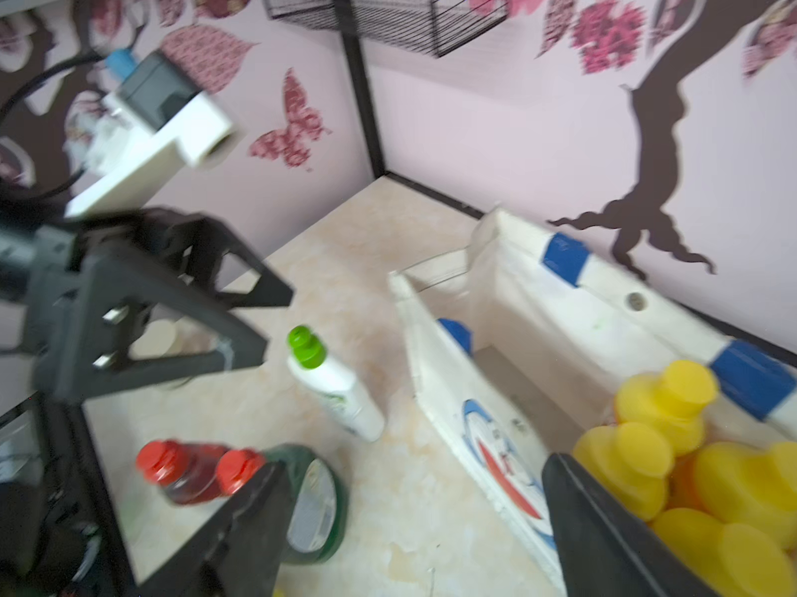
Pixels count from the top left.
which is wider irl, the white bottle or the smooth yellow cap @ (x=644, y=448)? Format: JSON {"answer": "white bottle"}
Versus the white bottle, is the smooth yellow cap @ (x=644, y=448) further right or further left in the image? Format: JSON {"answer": "right"}
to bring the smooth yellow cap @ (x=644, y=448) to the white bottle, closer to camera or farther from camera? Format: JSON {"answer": "farther"}
